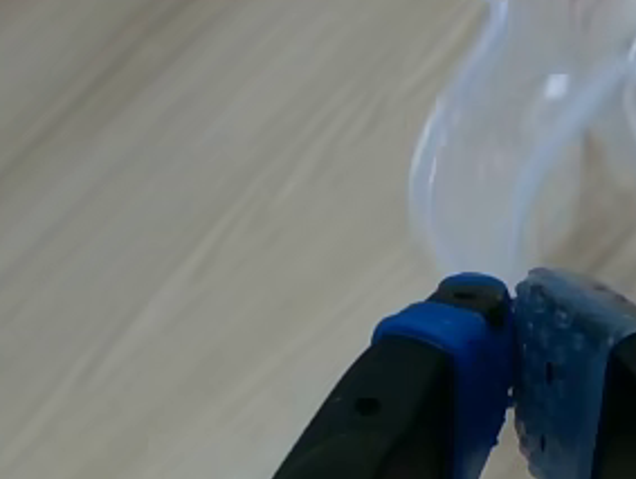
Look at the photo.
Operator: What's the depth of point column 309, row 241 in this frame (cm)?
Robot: 27.3 centimeters
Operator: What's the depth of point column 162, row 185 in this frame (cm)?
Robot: 31.1 centimeters
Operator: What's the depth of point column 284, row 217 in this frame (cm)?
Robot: 28.1 centimeters
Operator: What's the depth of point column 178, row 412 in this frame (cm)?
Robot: 27.2 centimeters
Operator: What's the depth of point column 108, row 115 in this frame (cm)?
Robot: 33.6 centimeters
